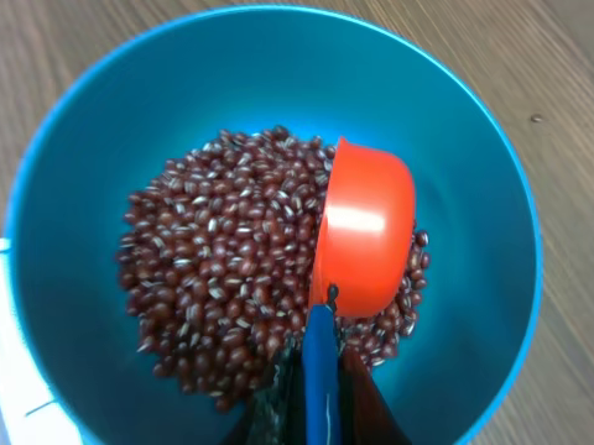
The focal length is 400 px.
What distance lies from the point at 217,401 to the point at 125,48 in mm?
129

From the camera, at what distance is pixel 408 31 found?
0.296m

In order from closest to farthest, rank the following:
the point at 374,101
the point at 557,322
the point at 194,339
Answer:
the point at 194,339
the point at 374,101
the point at 557,322

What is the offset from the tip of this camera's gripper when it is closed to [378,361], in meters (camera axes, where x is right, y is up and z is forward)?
(0.026, -0.024, 0.071)

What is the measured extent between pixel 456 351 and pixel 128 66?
0.156 meters

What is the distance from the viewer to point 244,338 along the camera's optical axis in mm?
157

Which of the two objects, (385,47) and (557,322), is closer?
(385,47)

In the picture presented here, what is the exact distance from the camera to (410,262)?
18.2 centimetres

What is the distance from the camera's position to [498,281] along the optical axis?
0.468 ft

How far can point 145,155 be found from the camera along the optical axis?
6.70 inches

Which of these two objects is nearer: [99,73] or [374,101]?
[99,73]

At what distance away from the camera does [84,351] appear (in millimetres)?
126

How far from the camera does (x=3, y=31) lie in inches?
10.01

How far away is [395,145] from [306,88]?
4.9cm

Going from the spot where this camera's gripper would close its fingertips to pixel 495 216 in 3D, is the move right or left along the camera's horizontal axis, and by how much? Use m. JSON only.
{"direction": "right", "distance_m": 0.069}

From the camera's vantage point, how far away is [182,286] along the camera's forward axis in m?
0.160

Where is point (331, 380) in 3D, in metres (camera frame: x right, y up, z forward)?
(0.006, -0.029, 0.075)

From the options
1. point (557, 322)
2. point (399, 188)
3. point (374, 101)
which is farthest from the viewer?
point (557, 322)

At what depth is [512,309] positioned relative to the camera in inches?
5.15

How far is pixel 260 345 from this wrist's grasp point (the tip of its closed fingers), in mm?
66

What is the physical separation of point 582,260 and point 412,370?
175 millimetres

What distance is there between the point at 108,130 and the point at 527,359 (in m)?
0.245

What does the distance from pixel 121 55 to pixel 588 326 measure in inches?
11.30

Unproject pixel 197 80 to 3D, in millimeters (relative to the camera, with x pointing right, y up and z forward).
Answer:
(-40, 58, 166)

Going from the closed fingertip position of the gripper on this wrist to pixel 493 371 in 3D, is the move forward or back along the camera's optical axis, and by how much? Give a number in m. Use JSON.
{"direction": "forward", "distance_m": 0.029}

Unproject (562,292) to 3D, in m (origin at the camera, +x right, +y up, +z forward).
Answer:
(0.169, -0.045, 0.242)

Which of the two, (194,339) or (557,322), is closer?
(194,339)
